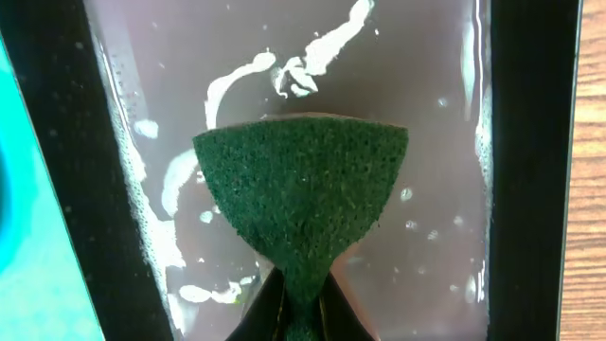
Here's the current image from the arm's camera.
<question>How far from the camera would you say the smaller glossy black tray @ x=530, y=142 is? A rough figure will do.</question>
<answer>about 0.12 metres</answer>
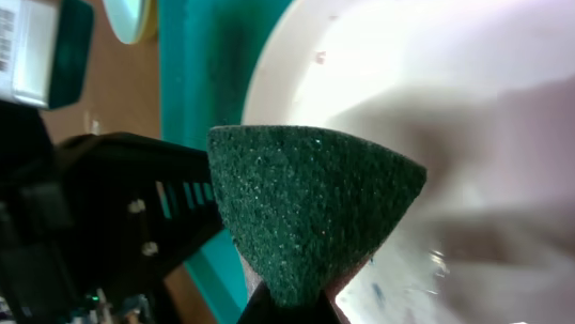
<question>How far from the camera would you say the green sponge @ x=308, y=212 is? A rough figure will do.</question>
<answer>about 0.08 metres</answer>
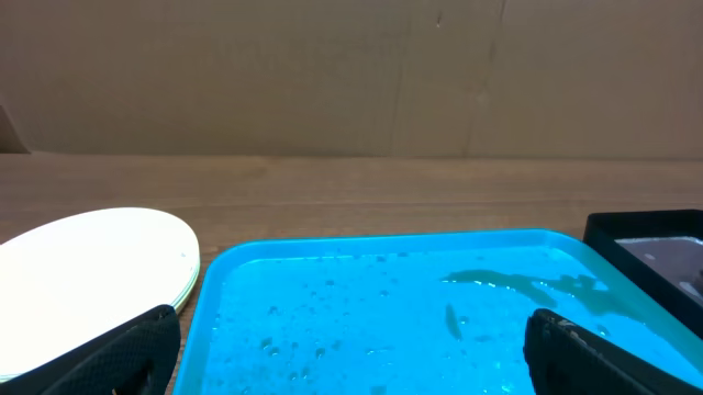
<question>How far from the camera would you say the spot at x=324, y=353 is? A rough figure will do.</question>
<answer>about 0.28 metres</answer>
